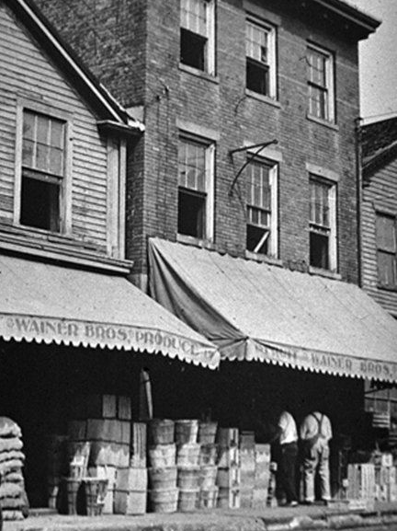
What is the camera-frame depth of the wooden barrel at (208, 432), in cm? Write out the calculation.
Edge pixels: (207, 421), (207, 444)
Actual size parallel to the image plane ≈ 36.6 cm
Size in the image = 444 − 421 = 23 px
Focal length ≈ 1080 px
Depth = focal length × actual size / size in the image = 1080 × 36.6 / 23 = 1718.6 cm
